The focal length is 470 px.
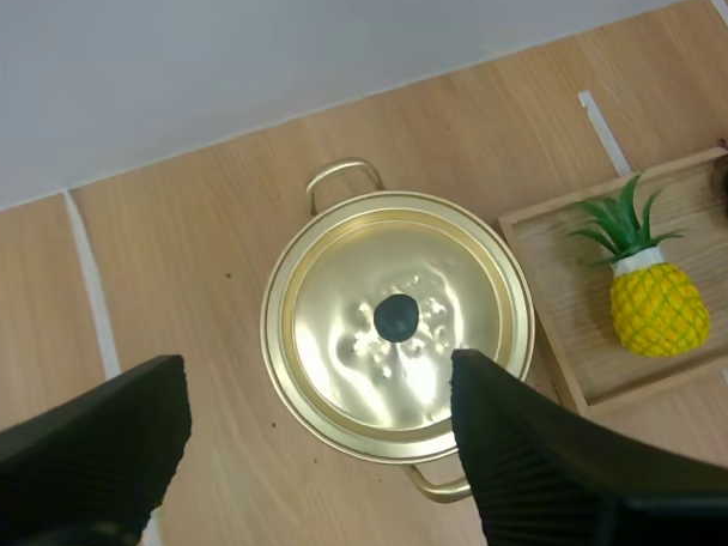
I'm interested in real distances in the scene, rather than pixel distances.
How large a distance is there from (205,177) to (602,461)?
1.280ft

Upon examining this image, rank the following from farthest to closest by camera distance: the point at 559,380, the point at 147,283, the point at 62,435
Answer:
the point at 147,283 > the point at 559,380 > the point at 62,435

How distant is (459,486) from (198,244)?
26.9cm

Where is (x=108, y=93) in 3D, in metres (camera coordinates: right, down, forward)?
(-0.171, -0.120, 0.311)

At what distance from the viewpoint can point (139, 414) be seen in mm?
98

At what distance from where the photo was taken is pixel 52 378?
1.183 ft

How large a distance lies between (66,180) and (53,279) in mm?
83

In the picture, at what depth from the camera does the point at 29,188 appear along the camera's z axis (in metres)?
0.380

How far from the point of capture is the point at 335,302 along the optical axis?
29.8cm

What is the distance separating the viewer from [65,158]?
1.183ft

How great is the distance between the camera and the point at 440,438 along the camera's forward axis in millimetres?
278

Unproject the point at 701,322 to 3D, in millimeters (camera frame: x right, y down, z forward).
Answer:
(222, 33, 299)

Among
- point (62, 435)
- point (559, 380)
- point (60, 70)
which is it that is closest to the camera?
point (62, 435)

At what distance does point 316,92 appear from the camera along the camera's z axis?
1.269 feet

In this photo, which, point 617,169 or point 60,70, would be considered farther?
point 617,169

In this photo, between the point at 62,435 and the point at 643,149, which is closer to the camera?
the point at 62,435

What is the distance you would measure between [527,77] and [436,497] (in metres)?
0.359

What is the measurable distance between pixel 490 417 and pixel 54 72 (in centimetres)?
32.2

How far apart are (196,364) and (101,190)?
17.3 centimetres

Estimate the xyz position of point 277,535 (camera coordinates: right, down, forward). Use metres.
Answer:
(-0.062, 0.187, 0.331)

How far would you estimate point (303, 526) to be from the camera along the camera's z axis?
332 mm

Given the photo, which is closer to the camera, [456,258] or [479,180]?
[456,258]

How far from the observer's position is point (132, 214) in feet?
1.283
